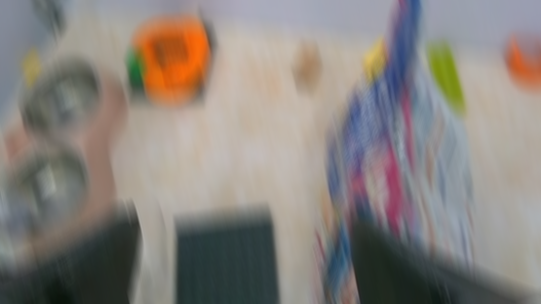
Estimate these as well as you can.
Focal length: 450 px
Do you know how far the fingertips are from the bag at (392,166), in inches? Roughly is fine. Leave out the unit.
6
